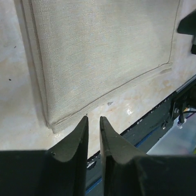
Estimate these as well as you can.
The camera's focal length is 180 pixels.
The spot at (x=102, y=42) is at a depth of twenty centimetres.
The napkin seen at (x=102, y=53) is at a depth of twenty-one centimetres.
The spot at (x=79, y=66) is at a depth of nineteen centimetres.
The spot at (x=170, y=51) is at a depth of thirty-three centimetres.
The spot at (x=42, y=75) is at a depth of seventeen centimetres.
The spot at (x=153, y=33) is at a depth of twenty-seven centimetres.
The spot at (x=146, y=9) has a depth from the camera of twenty-three centimetres.
